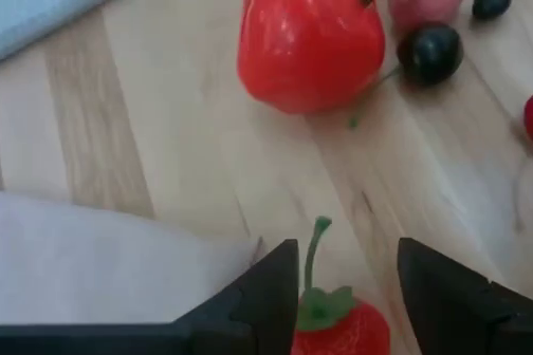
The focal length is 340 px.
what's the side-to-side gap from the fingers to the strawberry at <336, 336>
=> Left 5 mm.
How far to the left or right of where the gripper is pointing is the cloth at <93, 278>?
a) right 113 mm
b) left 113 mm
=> b
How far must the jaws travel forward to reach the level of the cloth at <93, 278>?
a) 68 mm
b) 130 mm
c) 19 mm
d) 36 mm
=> d
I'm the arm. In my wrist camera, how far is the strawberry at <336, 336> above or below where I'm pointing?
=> Down 20 mm.
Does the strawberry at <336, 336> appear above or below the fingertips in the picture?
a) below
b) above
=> a
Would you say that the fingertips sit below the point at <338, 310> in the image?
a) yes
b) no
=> b
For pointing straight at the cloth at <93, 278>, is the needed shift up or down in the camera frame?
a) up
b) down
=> b
